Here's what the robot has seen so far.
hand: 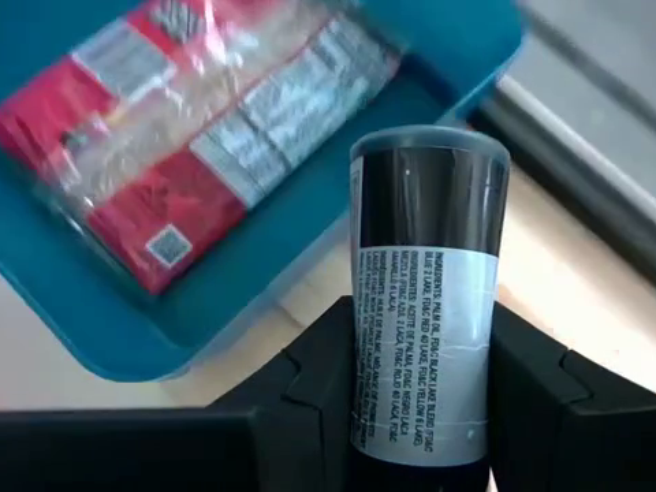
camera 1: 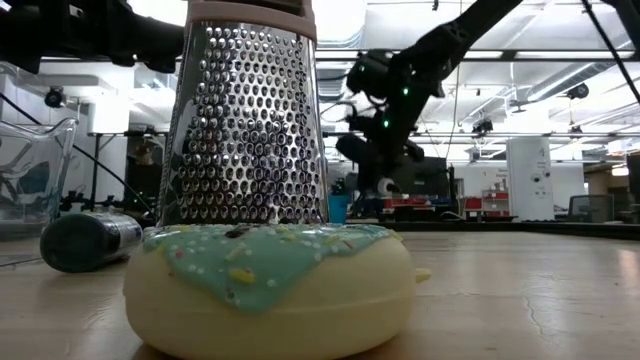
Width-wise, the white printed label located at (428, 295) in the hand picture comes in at 24 mm.
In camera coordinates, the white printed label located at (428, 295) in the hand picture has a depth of 77 mm.
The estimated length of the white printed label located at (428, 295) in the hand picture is 37 mm.
